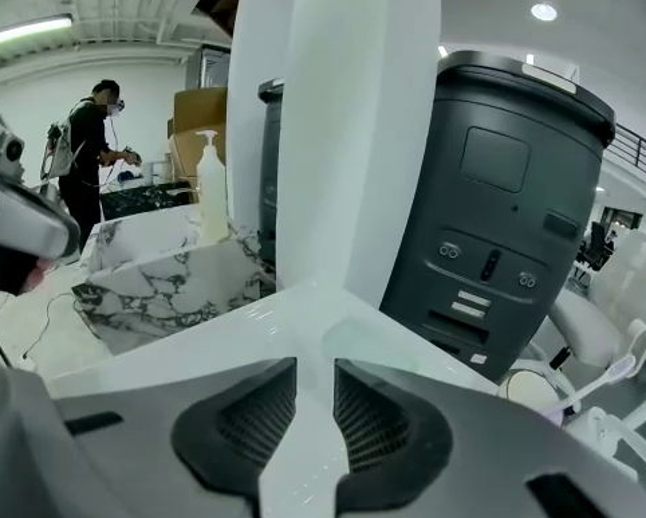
Q: I need to know which is nearer the camera, the block seen at [370, 337] or the spot at [445, 251]. Reply in plain English.
A: The block seen at [370, 337] is the nearer one.
Q: Which one is more distant from the lens: the spot at [398, 86] or the dark grey bin seen at [504, 236]? Reply in plain English.
A: The dark grey bin seen at [504, 236] lies farther out.
Q: what depth is the spot at [366, 263] at
Roughly is fine. Reply in plain English.
A: Around 393 millimeters.
Q: depth from camera for the spot at [440, 200]
Roughly is fine. Reply in plain English.
A: The camera is 463 millimeters from the spot at [440, 200].
Q: please estimate depth for the spot at [169, 324]
Roughly is fine. Reply in plain English.
A: The depth is 429 millimeters.
Q: If I'm looking through this camera, how far away is the spot at [220, 271]? Roughly is fine. Reply in plain English.
A: It's 496 millimeters away.
Q: Next, the distance between the block seen at [370, 337] and the dark grey bin seen at [504, 236]. Roughly is fine. Reply in plain English.
A: Somewhere around 432 millimeters.
Q: Checking: how far is the spot at [457, 149] from my camera right now? Roughly is fine. Reply in plain English.
A: It's about 399 millimeters away.
